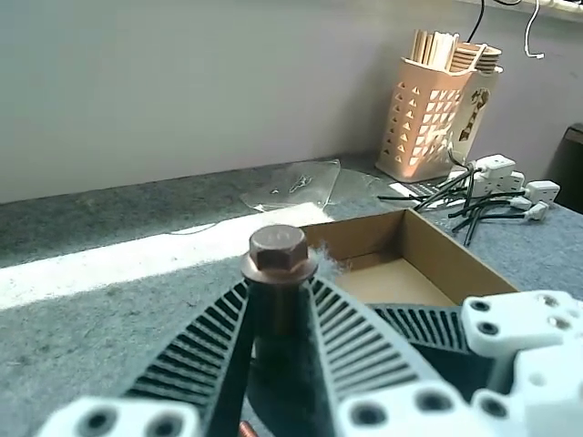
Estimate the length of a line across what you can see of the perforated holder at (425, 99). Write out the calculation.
True span ≈ 15.4 cm
Edge pixels: (410, 181), (436, 70)
Span in the image = √((436 − 410)² + (181 − 70)²) = 114 px
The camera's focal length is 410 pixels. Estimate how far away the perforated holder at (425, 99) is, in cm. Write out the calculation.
Depth = focal length × true span / span in the image = 410 × 15.4 / 114 = 55.4 cm
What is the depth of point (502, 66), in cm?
75.2
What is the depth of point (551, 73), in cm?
86.4
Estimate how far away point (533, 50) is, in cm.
78.3
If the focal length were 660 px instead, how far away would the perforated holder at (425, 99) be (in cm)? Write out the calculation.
Depth = focal length × true span / span in the image = 660 × 15.4 / 114 = 89.2 cm
